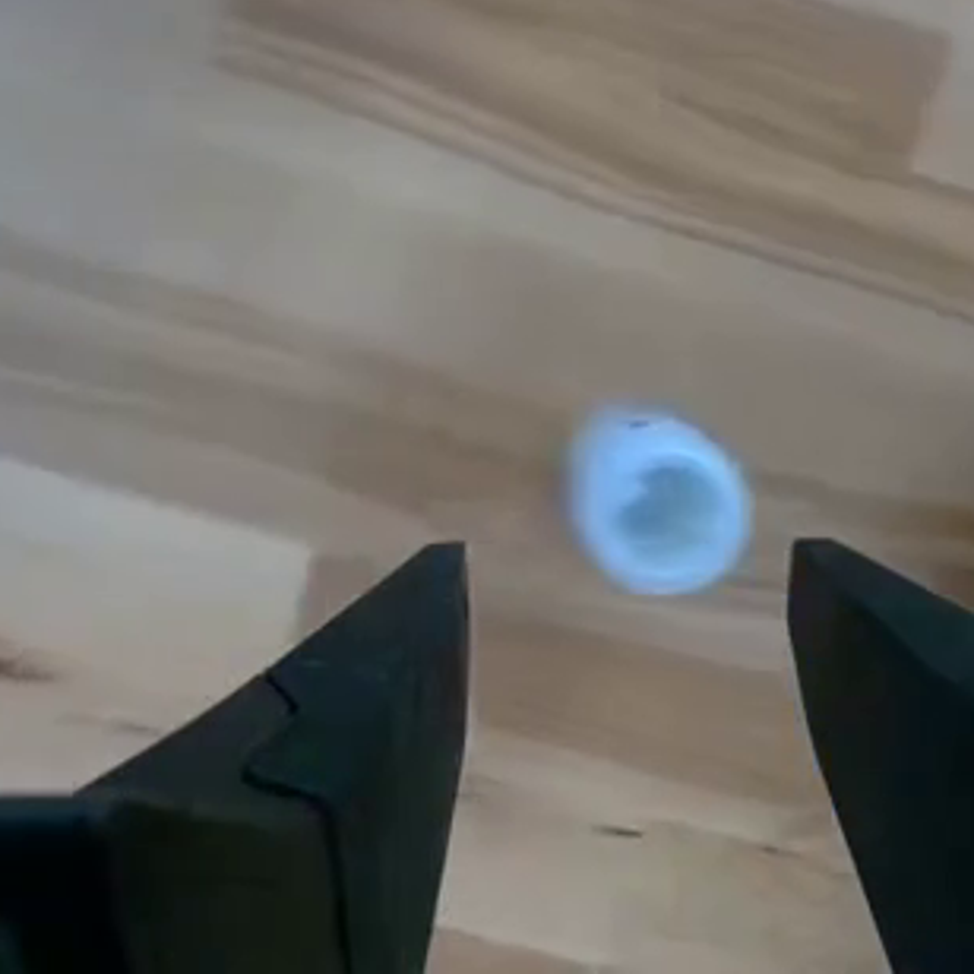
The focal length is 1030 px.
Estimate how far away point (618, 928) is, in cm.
27.1
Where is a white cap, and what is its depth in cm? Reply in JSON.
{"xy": [659, 485], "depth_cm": 19.9}
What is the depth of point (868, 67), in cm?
25.2
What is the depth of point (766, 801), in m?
0.27
